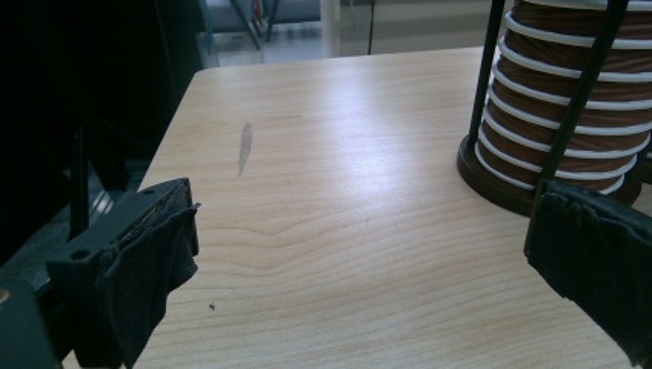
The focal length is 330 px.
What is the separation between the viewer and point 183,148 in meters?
0.286

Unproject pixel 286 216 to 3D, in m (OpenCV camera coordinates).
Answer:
(-0.025, 0.020, 0.211)

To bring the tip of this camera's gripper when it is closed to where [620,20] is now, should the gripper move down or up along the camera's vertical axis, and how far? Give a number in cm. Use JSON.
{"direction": "up", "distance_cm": 7.1}

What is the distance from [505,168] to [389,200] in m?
0.073

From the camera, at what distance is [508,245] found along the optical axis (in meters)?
0.186

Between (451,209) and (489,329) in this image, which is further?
(451,209)

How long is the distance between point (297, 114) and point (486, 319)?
9.81 inches

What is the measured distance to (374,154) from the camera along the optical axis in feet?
0.878

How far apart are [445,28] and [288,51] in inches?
70.41

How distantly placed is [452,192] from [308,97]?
206mm

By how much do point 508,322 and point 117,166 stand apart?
148.9 centimetres

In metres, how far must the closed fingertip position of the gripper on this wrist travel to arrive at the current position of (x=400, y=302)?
0.076

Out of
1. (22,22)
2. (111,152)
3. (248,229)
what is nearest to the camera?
(248,229)

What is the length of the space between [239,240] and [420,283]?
0.340 feet

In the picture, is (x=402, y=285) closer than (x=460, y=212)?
Yes

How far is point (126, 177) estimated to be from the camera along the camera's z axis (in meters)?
1.377

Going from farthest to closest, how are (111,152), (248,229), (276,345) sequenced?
1. (111,152)
2. (248,229)
3. (276,345)

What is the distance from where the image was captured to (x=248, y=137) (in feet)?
0.978

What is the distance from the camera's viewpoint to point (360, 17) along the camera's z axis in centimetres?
152.1

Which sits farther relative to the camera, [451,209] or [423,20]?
[423,20]

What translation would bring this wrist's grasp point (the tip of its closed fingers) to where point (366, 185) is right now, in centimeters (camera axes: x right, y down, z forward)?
(1.9, -0.2, 12.3)

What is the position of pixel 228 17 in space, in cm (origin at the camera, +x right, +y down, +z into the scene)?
(-90.1, -154.1, 306.1)

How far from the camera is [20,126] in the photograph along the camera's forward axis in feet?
3.387

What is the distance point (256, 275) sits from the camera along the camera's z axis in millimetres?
174

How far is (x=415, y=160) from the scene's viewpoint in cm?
25.9

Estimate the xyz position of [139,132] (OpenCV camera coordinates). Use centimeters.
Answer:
(-75.6, -21.0, 134.3)

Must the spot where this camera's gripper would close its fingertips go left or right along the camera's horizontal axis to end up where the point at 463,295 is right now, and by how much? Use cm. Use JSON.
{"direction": "right", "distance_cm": 5.6}
